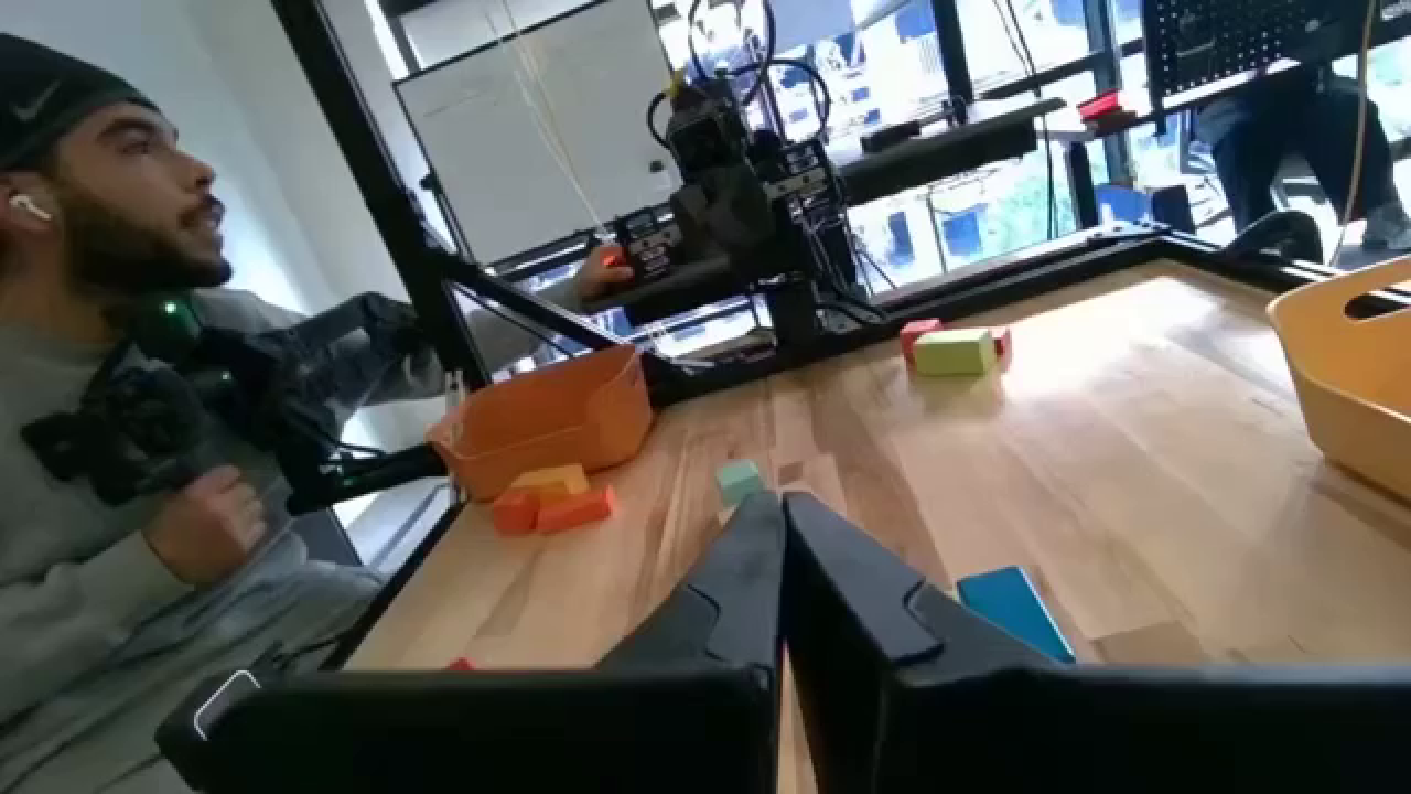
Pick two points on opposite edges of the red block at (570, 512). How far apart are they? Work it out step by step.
Real span ≈ 6.3 cm
Endpoints: (539, 522), (613, 500)
Span in the image = √((613 - 539)² + (522 - 500)²) = 77 px
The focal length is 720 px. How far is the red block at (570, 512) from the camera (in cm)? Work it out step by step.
Depth = focal length × real span / span in the image = 720 × 6.3 / 77 = 58.9 cm
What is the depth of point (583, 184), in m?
3.12
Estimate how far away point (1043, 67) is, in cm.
333.5
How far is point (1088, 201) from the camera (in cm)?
248.7
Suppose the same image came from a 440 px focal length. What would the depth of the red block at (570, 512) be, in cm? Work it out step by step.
Depth = focal length × real span / span in the image = 440 × 6.3 / 77 = 36.0 cm
